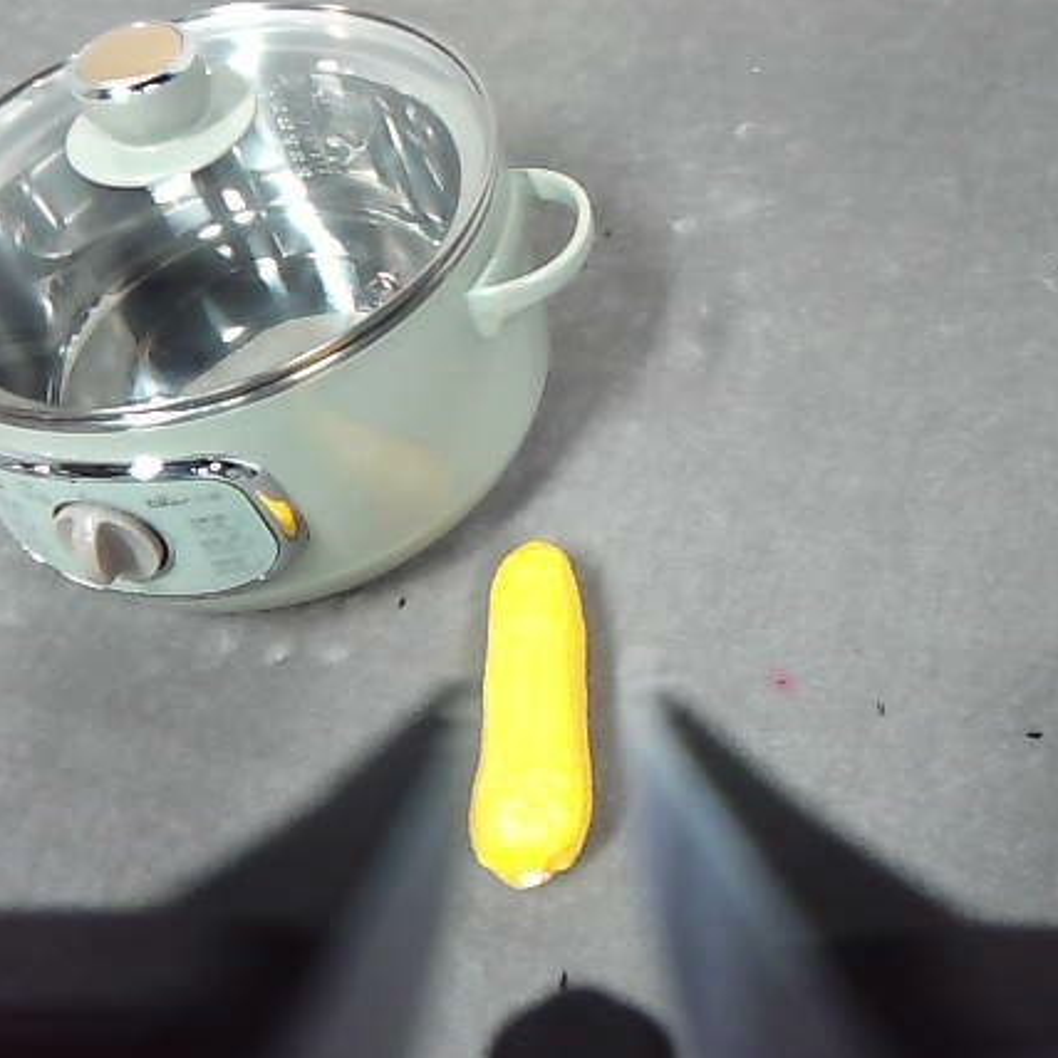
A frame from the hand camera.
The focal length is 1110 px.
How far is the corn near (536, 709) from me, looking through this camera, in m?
about 0.390m

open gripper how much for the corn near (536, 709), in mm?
about 38mm

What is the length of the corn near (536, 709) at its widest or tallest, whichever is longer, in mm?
about 131mm

